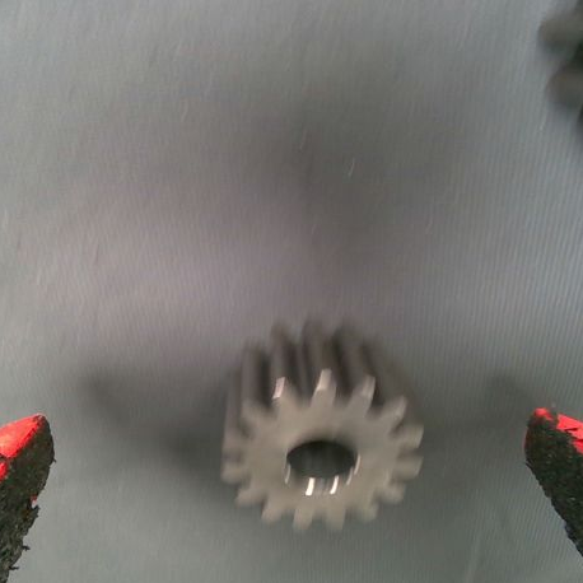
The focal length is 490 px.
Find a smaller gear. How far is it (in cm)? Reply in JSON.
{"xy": [320, 427], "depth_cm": 9.9}
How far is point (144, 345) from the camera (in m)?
0.119
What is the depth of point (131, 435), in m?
0.132
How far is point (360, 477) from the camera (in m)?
0.105
